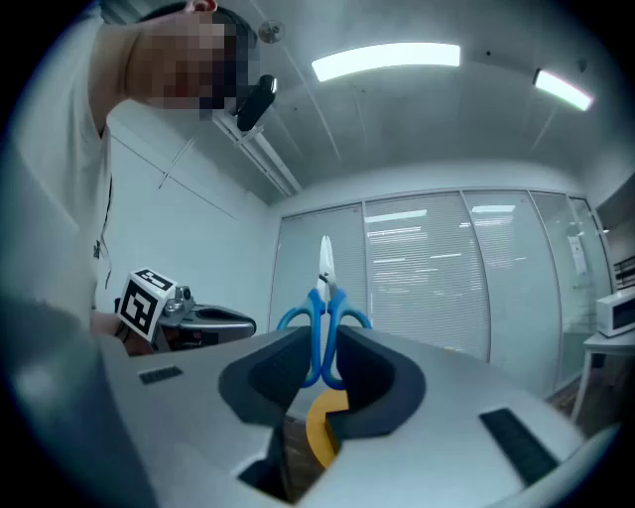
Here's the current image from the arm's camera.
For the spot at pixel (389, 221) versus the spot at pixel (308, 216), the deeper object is the spot at pixel (308, 216).
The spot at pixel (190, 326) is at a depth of 0.14 meters.
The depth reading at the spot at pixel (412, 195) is 1.32 meters.
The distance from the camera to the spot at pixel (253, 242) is 1.77 meters.
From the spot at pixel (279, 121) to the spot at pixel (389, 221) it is 1.81 meters.
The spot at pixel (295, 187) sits 1.85 meters from the camera.
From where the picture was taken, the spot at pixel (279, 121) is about 1.51 meters away.
